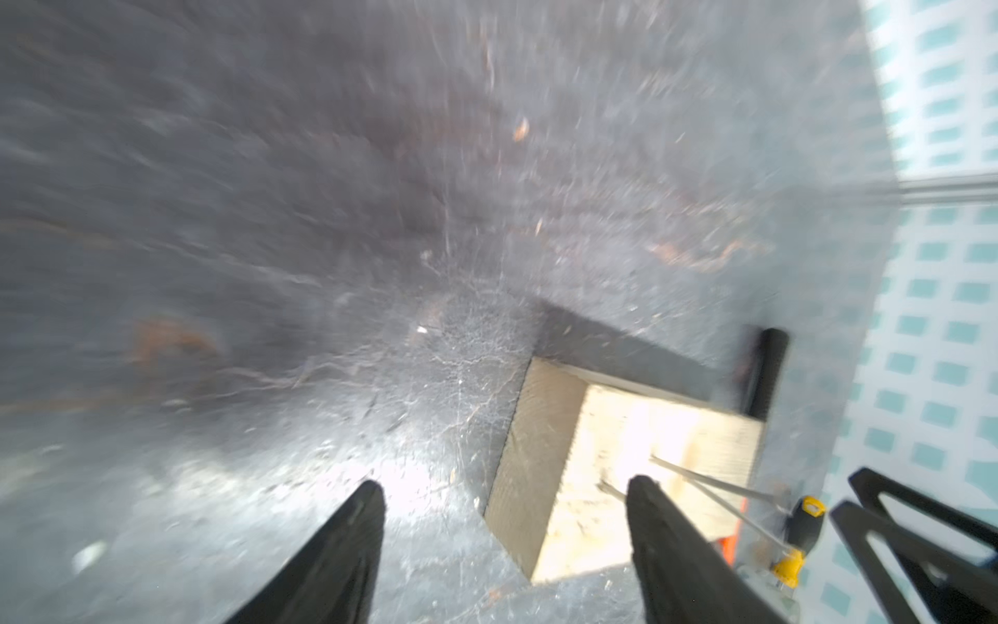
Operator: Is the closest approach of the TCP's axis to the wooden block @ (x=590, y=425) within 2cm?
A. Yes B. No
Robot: B
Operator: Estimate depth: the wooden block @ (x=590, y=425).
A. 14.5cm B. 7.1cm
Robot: A
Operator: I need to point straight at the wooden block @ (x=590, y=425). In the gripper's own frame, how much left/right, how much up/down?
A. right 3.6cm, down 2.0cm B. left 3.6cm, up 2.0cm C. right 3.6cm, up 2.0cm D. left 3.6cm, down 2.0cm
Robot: A
